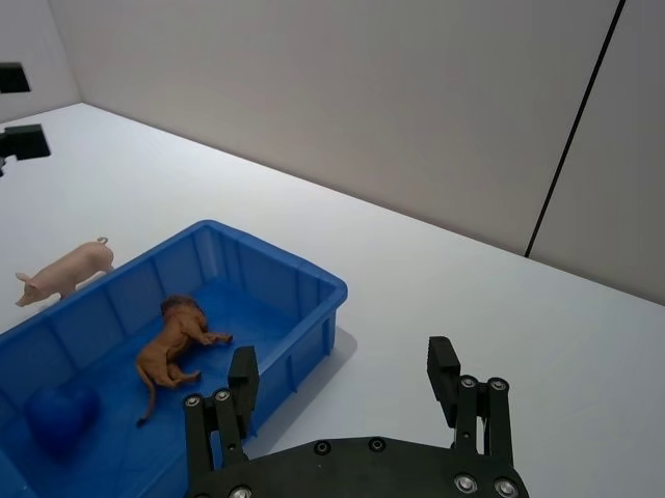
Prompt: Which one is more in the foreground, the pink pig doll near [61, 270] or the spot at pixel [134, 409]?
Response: The spot at pixel [134, 409]

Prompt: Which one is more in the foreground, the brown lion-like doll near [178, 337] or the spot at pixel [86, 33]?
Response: The brown lion-like doll near [178, 337]

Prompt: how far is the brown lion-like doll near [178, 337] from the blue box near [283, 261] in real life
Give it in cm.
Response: 11.0 centimetres

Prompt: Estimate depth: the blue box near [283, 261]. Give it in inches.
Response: 14.3 inches

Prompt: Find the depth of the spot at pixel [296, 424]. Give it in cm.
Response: 31.6 centimetres

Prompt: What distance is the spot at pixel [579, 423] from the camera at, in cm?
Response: 31.7 centimetres

